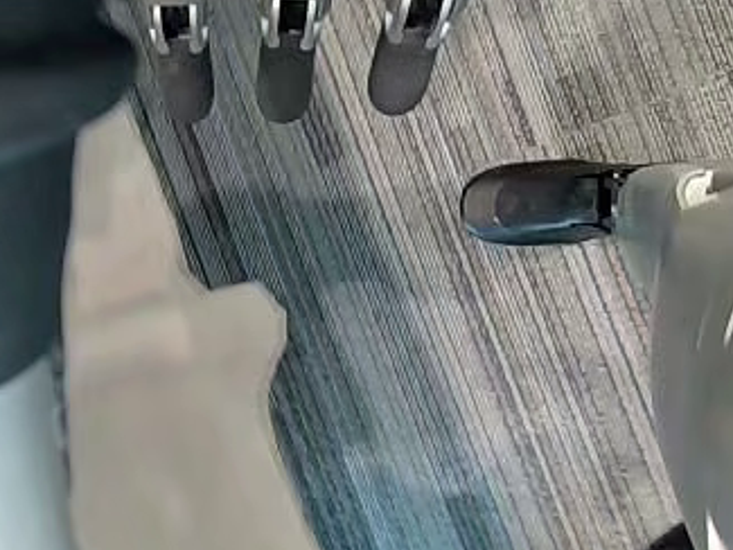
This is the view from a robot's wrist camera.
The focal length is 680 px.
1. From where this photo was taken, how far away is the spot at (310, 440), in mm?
That's 612 millimeters.
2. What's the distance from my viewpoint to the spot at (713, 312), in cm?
The depth is 20.1 centimeters.
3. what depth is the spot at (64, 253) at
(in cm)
About 6.6 centimeters.
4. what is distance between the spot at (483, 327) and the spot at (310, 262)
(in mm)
154 millimeters
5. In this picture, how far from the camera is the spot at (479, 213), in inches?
Approximately 22.3 inches.
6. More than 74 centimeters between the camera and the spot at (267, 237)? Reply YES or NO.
NO
